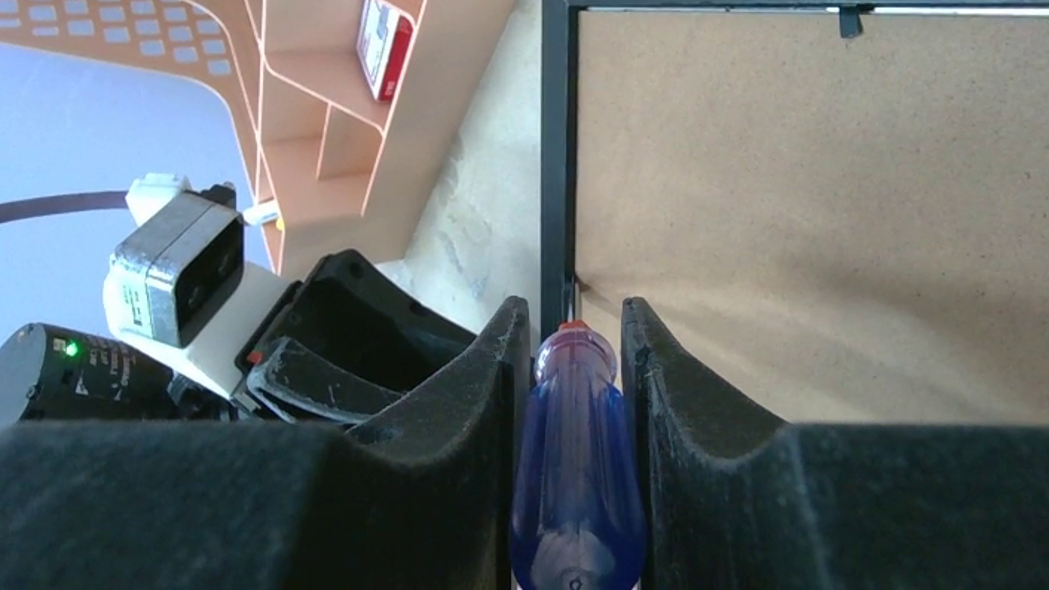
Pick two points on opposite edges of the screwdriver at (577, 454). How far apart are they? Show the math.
Actual size ≈ 1.8 cm
Edge pixels: (520, 454), (633, 454)
Size in pixels = 633 − 520 = 113 px
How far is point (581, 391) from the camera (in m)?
0.113
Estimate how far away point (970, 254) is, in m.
0.129
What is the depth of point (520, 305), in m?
0.136
